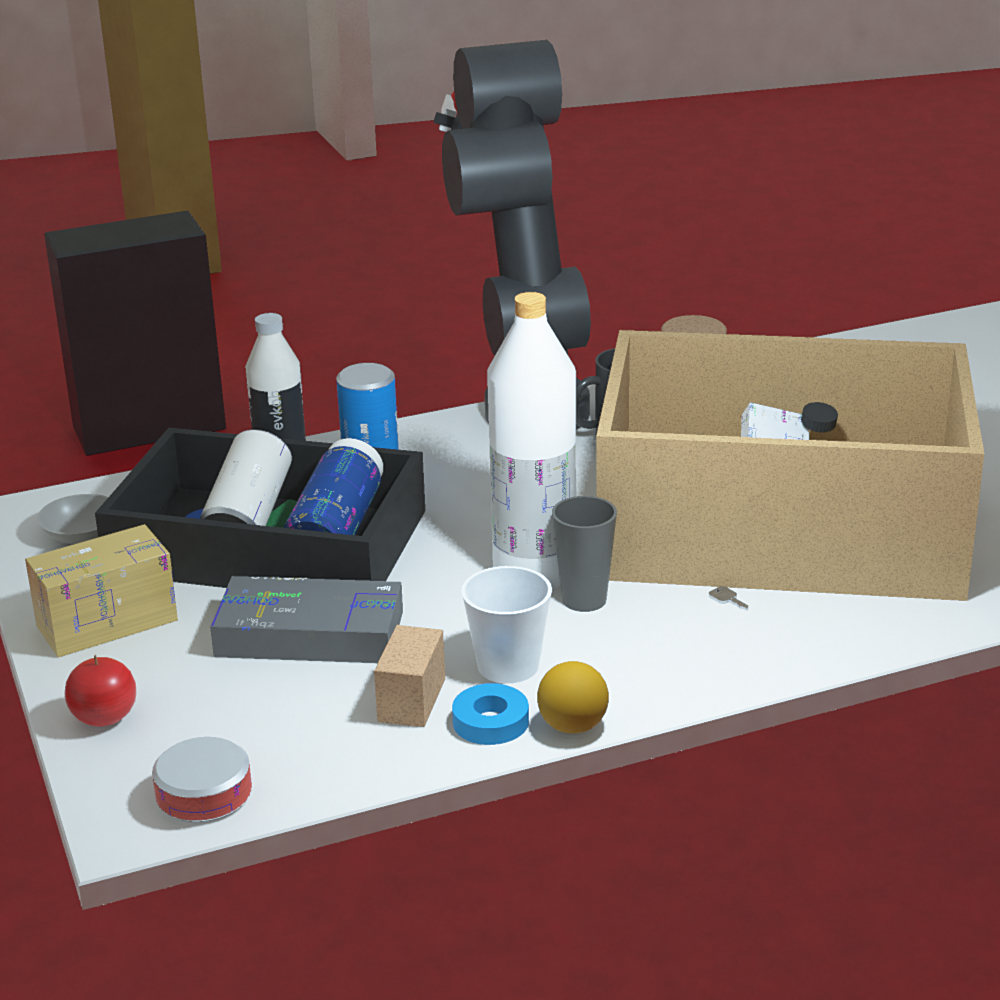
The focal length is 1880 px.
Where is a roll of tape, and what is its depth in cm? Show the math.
Location: (490, 725)
Endpoints: (452, 714), (528, 714)
Apparent span = 528 − 452 = 76 px
Physical span ≈ 7.0 cm
Distance = focal length × physical span / apparent span = 1880 × 7.0 / 76 = 173.2 cm
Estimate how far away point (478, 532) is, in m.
2.061
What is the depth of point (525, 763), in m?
1.697
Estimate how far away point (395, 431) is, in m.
2.161
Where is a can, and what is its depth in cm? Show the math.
Location: (202, 779)
Endpoints: (154, 786), (250, 772)
Apparent span = √((250 − 154)² + (786 − 772)²) = 97 px
Physical span ≈ 8.3 cm
Distance = focal length × physical span / apparent span = 1880 × 8.3 / 97 = 160.9 cm
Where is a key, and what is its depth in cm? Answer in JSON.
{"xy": [726, 597], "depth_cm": 192.7}
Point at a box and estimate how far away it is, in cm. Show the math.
Location: (306, 619)
Endpoints: (215, 616), (399, 622)
Apparent span = √((399 − 215)² + (622 − 616)²) = 184 px
Physical span ≈ 18.2 cm
Distance = focal length × physical span / apparent span = 1880 × 18.2 / 184 = 186.0 cm
